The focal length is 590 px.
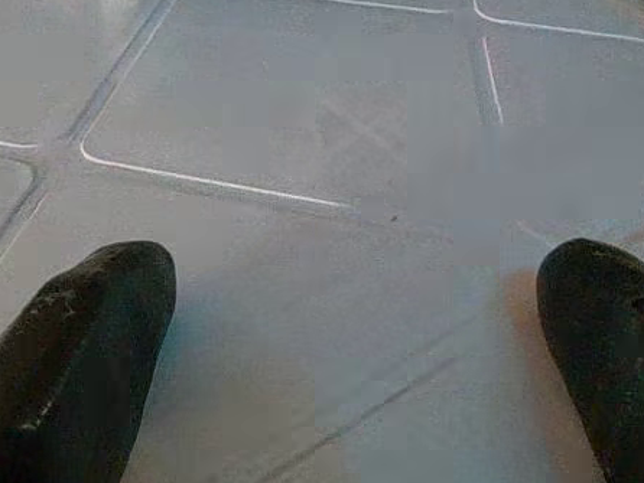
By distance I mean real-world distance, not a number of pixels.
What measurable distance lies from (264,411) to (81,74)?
0.126m

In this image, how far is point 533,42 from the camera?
0.618 ft

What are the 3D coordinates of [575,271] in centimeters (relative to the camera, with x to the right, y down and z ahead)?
(3.8, 0.5, 8.8)

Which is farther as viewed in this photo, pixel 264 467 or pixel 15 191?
pixel 15 191

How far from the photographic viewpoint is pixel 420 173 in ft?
0.467

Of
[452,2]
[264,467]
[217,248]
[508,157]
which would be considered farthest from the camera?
[452,2]

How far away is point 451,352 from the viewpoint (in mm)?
108

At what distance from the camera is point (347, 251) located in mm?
125

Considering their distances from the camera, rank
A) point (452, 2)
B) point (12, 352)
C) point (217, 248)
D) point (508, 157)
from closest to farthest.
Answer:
point (12, 352), point (217, 248), point (508, 157), point (452, 2)

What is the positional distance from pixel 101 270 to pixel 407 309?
58 mm

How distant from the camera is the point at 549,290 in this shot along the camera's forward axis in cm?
9.3

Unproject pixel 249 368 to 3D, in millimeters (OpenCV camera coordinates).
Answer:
(-13, 23, 104)

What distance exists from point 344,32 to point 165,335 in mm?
126

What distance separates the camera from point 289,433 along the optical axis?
96 millimetres

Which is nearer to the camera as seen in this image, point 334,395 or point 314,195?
point 334,395

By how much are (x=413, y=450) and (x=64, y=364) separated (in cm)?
5.7

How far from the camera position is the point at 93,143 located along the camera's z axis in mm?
151

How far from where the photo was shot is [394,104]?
0.163m

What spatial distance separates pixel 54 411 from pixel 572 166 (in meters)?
0.128

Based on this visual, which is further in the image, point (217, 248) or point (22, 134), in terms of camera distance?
point (22, 134)

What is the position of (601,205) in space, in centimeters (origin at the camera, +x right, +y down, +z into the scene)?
(6.5, -0.8, 13.5)

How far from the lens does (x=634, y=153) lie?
0.487 ft
